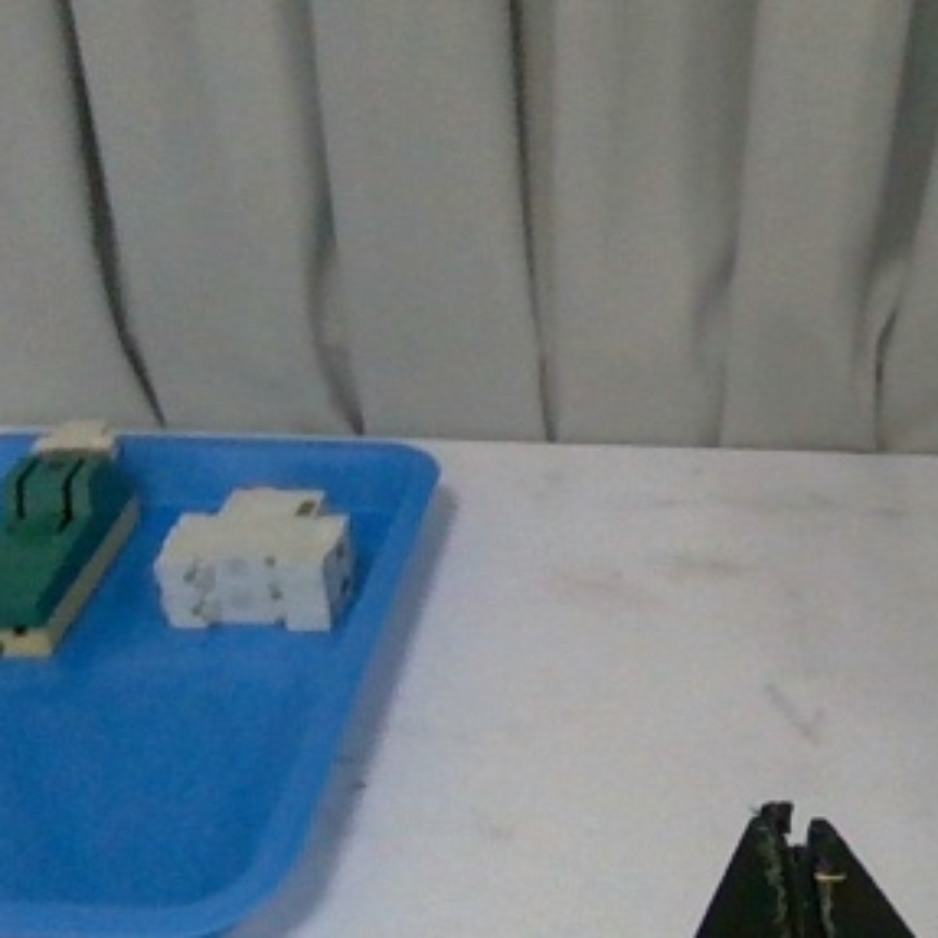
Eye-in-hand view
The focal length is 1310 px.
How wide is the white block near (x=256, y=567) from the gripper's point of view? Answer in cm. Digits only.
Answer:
8.4
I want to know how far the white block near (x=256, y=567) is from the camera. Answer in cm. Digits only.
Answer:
55.6
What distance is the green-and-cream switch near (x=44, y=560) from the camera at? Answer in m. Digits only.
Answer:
0.572
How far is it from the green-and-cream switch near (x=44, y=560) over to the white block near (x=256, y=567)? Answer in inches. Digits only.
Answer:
4.0
